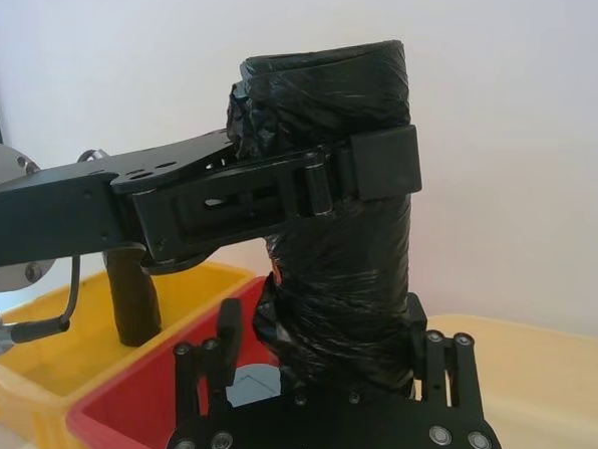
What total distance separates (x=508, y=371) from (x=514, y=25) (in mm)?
296

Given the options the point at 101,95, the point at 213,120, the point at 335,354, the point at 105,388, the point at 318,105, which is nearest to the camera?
the point at 318,105

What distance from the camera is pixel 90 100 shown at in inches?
24.13

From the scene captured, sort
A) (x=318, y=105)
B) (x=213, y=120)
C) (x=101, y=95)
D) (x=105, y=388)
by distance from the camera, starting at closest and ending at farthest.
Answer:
(x=318, y=105), (x=105, y=388), (x=213, y=120), (x=101, y=95)

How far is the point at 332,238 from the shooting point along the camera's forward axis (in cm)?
11.2

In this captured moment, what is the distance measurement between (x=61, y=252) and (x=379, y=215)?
4.06 inches

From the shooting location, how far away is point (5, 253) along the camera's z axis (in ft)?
0.43

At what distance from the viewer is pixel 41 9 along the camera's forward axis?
608 millimetres

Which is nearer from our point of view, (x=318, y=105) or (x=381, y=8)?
(x=318, y=105)

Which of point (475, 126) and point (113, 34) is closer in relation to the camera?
point (475, 126)

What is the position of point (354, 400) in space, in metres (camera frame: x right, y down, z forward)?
(0.016, 0.049, 0.111)

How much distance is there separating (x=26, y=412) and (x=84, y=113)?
0.48 metres

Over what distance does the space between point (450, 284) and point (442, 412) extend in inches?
13.40

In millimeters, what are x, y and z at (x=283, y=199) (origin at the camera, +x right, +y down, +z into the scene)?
(-4, -7, 105)

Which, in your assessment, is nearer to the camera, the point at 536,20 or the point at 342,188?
the point at 342,188

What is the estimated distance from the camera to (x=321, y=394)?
11.3 centimetres

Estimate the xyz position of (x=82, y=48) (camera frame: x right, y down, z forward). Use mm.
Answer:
(-327, -266, 591)

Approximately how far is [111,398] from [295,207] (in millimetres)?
254

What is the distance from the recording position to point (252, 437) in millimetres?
101

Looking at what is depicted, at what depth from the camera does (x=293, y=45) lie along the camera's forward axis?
0.43m

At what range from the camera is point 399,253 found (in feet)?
0.40

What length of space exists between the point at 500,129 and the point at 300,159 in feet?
1.06

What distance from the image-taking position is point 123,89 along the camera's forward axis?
57.0 cm
